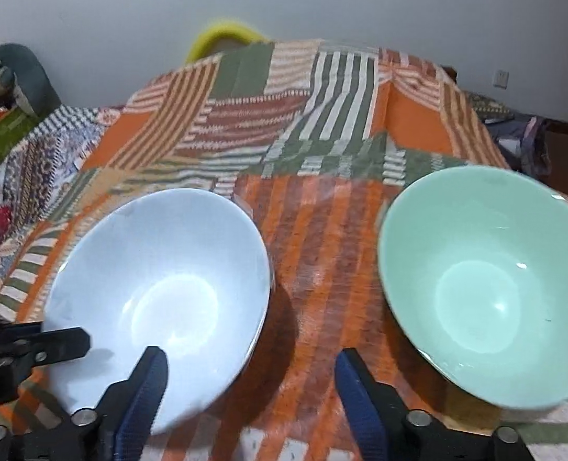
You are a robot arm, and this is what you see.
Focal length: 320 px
In this image, the depth of point x=65, y=153 is roughly 605 millimetres.
In this image, the depth of point x=382, y=329 is roughly 155 millimetres.
In this image, the depth of point x=223, y=271 is roughly 168 millimetres.
In this image, the depth of point x=263, y=445 is roughly 126 millimetres.
